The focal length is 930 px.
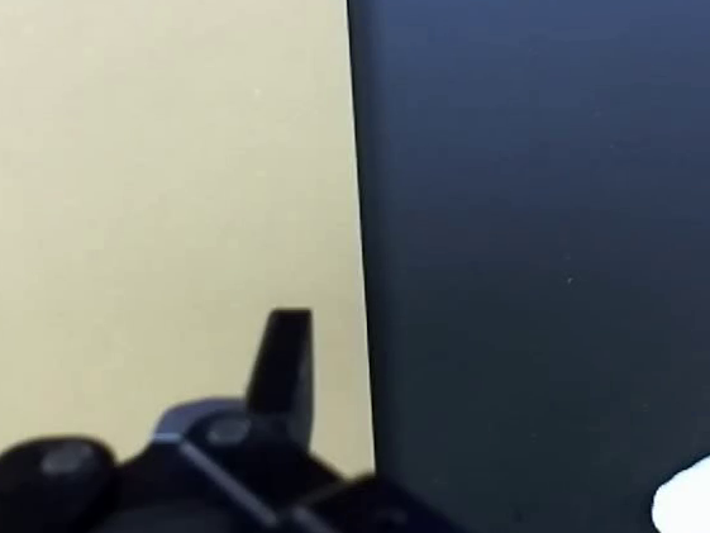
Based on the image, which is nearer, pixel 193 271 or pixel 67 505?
pixel 67 505

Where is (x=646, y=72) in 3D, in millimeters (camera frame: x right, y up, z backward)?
(150, 100, -470)

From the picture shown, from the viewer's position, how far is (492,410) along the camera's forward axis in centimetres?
53.6

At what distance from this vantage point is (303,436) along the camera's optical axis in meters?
0.140

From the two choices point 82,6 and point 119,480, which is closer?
point 119,480

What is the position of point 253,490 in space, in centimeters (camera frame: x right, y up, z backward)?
(-1.1, -2.5, -10.4)

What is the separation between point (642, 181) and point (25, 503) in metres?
0.433

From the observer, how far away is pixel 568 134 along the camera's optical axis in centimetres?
48.4

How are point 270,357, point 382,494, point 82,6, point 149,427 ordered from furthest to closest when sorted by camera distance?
point 149,427, point 82,6, point 270,357, point 382,494

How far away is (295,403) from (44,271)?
0.452m

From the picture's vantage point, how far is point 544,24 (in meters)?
0.470

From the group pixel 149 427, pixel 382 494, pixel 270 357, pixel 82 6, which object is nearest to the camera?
pixel 382 494

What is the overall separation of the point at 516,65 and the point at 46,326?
31.2 centimetres

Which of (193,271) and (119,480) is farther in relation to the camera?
(193,271)

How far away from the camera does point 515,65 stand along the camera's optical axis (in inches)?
18.80

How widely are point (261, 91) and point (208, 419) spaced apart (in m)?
0.400

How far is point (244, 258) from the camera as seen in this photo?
52.9 centimetres

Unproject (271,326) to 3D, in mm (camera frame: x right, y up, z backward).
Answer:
(-13, -9, -146)

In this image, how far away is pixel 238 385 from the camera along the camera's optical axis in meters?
0.553

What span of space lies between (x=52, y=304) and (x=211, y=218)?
113 millimetres

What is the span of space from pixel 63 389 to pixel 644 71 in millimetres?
381

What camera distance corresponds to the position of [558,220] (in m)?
0.498

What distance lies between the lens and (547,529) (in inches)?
21.81
